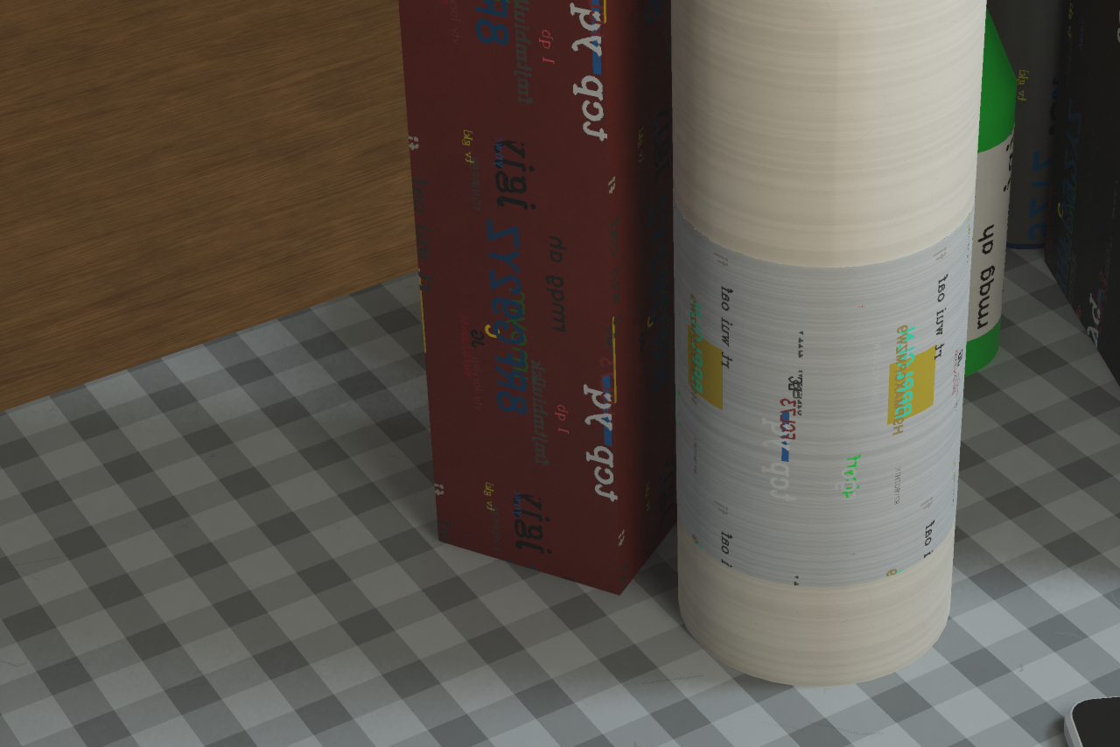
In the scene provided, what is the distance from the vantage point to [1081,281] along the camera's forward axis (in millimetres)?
1016

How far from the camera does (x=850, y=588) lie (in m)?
0.84

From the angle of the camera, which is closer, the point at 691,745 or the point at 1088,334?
the point at 691,745

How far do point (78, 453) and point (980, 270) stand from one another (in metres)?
0.33

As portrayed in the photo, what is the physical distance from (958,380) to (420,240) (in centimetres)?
17.1

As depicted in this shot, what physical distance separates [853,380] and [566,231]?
3.93 inches

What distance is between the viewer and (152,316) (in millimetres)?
2253

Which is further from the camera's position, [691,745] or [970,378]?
[970,378]

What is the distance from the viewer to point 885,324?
78.7cm

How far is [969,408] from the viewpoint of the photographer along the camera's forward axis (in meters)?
0.98

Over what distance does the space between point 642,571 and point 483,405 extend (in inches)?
3.17

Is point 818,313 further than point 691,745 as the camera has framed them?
No

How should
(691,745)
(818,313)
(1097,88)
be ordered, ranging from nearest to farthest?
(818,313) < (691,745) < (1097,88)

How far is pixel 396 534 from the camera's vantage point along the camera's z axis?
36.69 inches

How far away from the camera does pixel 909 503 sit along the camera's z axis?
830mm

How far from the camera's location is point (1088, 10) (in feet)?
3.18

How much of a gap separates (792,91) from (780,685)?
0.21 m

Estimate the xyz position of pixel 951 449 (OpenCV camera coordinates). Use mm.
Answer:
(119, 23, 838)

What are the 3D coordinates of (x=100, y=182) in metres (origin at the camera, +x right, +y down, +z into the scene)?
(-0.405, -0.168, 2.433)

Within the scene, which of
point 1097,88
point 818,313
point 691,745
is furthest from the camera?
point 1097,88

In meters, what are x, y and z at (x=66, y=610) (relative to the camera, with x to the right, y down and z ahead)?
(-0.162, 0.078, 0.905)

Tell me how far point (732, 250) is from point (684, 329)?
0.04m

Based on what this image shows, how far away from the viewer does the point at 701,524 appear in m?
0.85
